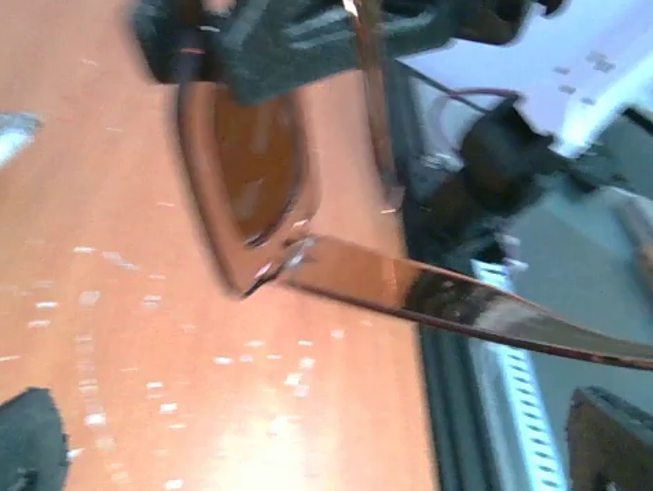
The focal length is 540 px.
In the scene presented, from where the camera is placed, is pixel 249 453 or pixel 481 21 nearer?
pixel 481 21

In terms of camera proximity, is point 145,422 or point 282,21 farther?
point 145,422

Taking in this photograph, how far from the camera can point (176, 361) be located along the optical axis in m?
0.327

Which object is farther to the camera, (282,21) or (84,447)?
(84,447)

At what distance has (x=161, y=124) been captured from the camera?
43.7 centimetres

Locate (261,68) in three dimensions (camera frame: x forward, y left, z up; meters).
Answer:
(0.093, 0.011, 0.031)

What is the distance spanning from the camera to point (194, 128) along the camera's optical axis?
0.324ft

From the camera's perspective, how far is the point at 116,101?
0.423m

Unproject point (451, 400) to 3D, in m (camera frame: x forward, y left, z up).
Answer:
(0.434, -0.099, -0.123)

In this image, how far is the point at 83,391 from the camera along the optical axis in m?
0.287

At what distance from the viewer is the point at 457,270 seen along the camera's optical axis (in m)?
0.533

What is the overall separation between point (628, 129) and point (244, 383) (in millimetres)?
1351

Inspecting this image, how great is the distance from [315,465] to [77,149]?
27.0cm

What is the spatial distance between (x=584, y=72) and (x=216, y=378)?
36.0 centimetres

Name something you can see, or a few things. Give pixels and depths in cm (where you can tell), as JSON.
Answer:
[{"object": "temple", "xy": [488, 314]}, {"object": "lens", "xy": [261, 169], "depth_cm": 12.5}]

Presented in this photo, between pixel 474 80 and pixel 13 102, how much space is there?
630 millimetres

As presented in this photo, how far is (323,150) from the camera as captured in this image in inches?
21.30

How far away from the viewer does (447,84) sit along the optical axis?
799mm
